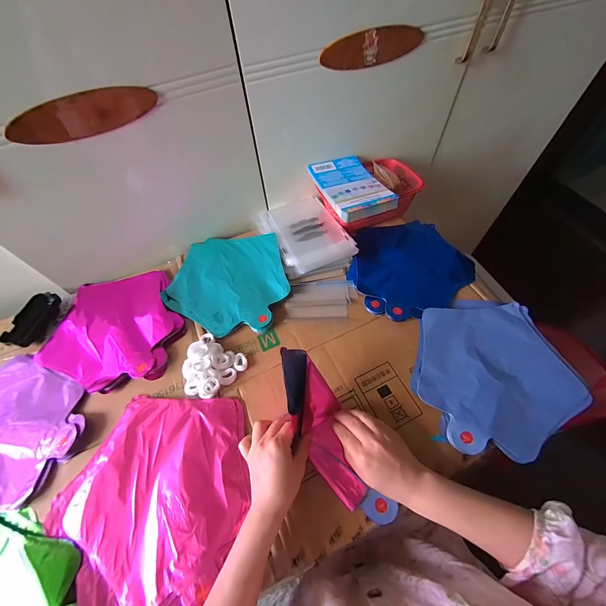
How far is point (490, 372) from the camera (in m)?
0.423
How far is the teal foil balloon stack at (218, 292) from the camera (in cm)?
53.5
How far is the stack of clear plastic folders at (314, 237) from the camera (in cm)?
60.2
